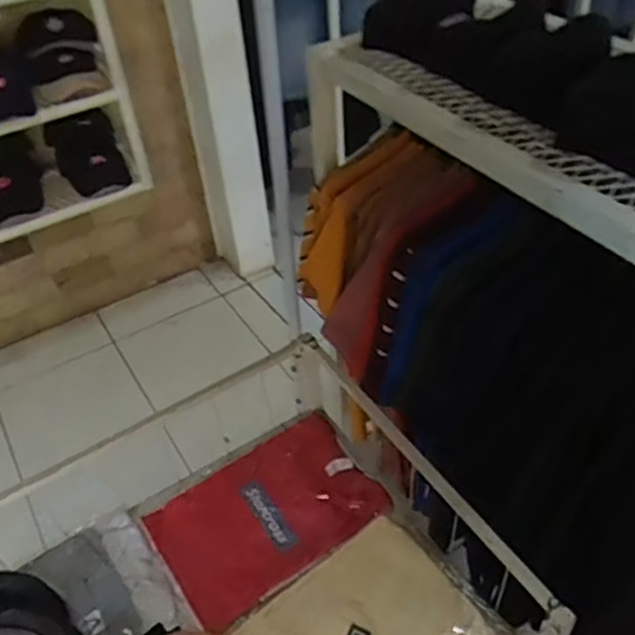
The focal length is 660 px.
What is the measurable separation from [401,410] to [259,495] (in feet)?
0.92

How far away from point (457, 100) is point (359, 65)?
0.599 feet

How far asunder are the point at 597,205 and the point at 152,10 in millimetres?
1457

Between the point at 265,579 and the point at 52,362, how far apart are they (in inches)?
54.15

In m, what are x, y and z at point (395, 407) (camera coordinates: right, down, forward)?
(0.132, 0.151, 1.107)

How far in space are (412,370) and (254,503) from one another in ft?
1.15

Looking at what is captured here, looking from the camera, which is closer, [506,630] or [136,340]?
[506,630]

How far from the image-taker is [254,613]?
96.8 centimetres

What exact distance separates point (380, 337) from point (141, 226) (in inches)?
52.12

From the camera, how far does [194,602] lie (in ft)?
3.33

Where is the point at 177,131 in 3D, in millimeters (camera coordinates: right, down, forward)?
(-429, -572, 2038)

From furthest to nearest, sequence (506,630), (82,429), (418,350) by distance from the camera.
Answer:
(82,429)
(418,350)
(506,630)

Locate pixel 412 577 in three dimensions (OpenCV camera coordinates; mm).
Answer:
(139, 382, 963)

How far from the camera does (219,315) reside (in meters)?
2.23

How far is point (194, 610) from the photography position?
3.291ft

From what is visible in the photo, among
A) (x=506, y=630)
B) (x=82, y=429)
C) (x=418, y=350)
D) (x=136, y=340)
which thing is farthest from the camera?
(x=136, y=340)

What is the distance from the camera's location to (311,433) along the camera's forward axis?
121.1 cm

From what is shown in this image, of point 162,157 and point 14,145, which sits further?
point 162,157

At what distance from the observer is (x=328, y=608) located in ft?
3.11

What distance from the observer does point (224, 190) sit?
2.15 m

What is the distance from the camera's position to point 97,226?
209.0cm

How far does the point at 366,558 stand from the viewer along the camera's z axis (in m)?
0.98

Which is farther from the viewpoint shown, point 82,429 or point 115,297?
point 115,297
